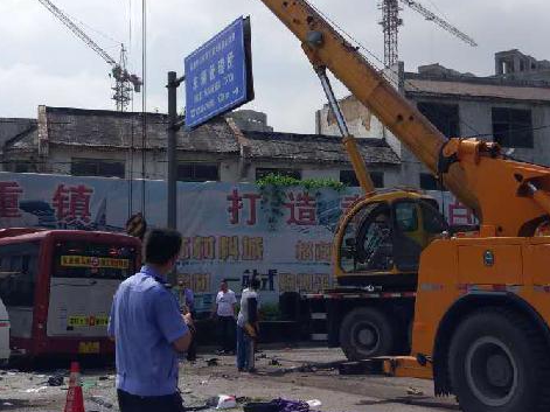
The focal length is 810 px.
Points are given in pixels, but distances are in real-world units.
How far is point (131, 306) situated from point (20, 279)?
12.2 m

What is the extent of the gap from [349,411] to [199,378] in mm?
4600

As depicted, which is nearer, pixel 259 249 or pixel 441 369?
pixel 441 369

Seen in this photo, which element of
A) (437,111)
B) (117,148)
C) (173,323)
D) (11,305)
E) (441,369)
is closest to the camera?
(173,323)

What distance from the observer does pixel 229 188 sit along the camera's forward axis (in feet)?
79.2

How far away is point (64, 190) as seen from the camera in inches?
887

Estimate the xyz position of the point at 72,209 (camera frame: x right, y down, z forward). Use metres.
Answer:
(-5.69, 0.10, 22.57)

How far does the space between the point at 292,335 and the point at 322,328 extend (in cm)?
496

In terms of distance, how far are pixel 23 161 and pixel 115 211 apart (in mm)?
5497

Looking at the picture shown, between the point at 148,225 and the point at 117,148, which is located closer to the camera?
the point at 148,225

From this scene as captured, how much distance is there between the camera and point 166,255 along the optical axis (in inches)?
184

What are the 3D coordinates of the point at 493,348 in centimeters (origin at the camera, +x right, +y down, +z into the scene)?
(230, 150, 862)

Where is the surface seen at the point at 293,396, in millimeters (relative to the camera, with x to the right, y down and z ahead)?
(257, 2654, 11354)

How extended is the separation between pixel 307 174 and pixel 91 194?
10029 mm

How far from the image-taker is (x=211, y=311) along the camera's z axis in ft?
74.9

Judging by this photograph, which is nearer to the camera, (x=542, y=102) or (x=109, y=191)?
(x=109, y=191)

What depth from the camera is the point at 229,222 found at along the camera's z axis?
24.1 meters

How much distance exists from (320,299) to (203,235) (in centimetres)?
707

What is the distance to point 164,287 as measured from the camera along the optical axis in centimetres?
449

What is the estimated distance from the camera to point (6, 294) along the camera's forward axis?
16105mm

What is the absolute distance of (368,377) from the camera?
14.0 metres

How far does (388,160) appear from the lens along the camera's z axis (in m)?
32.1

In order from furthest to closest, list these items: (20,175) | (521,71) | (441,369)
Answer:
(521,71)
(20,175)
(441,369)
